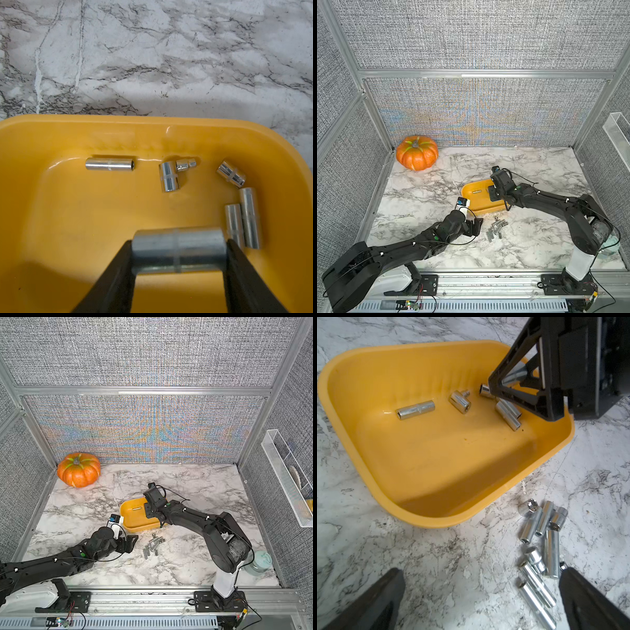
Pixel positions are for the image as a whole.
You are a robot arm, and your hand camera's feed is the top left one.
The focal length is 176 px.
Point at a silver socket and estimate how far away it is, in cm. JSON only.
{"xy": [192, 251], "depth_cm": 8.2}
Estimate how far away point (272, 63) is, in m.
0.206
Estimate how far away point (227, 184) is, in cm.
17.2
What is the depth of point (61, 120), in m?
0.125
